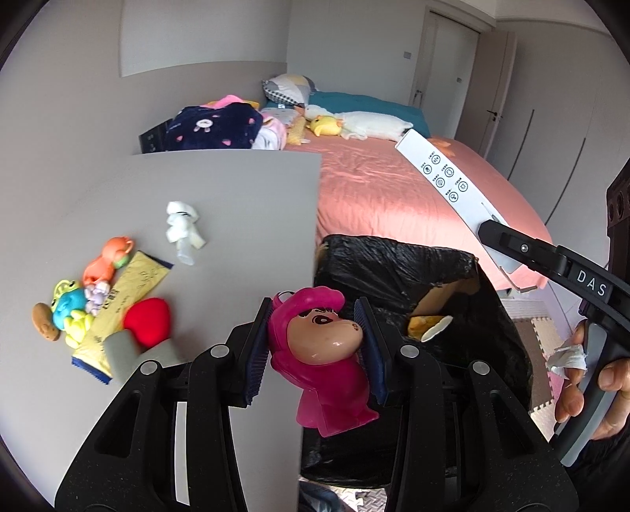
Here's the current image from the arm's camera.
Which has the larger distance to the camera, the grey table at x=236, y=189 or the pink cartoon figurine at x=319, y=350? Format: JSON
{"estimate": "grey table"}
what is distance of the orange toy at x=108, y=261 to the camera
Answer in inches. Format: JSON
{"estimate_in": 7.5}
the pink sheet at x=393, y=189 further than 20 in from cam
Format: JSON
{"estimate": true}
